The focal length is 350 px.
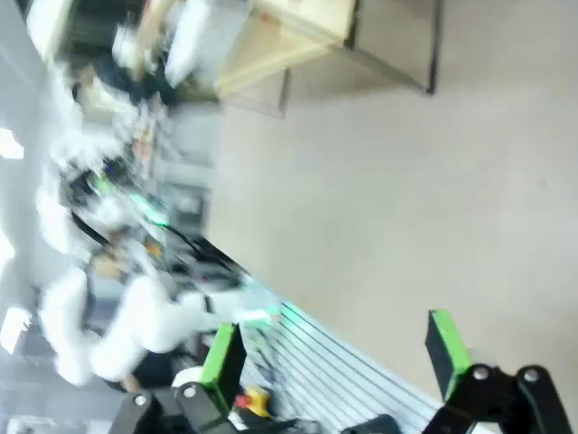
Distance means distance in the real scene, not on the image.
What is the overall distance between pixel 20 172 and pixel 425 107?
5547 millimetres

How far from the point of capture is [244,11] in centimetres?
54.7

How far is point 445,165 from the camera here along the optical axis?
1.285ft

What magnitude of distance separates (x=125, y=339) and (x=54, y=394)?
329.8 centimetres

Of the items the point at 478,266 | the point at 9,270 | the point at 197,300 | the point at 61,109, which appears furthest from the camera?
the point at 61,109

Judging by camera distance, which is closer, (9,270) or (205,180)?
(205,180)

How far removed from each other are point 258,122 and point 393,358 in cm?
62.7

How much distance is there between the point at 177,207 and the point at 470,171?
85.70 inches

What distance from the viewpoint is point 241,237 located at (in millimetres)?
877

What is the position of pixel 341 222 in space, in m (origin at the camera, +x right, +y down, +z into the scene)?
(0.084, 0.009, 0.553)

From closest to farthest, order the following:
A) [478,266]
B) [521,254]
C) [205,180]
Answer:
[521,254] → [478,266] → [205,180]

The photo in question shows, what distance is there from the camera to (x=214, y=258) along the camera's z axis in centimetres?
256.5

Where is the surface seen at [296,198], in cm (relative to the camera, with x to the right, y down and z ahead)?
(1.5, -3.5, 66.6)

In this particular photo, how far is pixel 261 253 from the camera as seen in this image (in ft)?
2.546

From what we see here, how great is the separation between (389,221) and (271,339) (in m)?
0.616

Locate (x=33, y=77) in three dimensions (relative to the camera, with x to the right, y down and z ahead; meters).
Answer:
(-3.875, -2.164, 3.930)

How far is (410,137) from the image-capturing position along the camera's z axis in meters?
0.440

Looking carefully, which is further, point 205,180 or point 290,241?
point 205,180

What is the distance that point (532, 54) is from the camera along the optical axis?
28.4 centimetres

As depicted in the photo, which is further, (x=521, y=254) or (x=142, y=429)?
(x=521, y=254)

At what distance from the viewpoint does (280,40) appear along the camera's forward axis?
43.7 cm

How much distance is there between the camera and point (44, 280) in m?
4.726

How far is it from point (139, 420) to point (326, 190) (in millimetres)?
529
